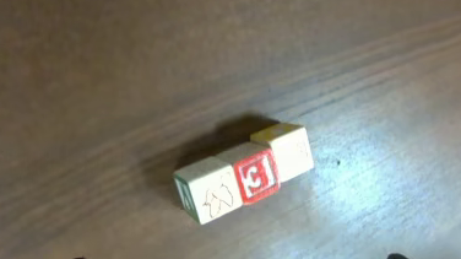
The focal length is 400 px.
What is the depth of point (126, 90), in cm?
24.4
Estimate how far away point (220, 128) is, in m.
0.28
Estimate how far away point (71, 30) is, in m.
0.23
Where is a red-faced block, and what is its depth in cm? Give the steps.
Pixel: (251, 158)
Edge pixels: (237, 178), (273, 158)
Size in the image = sqrt((273 - 237)^2 + (178 - 158)^2) = 41 px
True size: about 2.8 cm
Distance from the camera = focal length * true size / size in the image = 400 * 2.8 / 41 = 27.3 cm
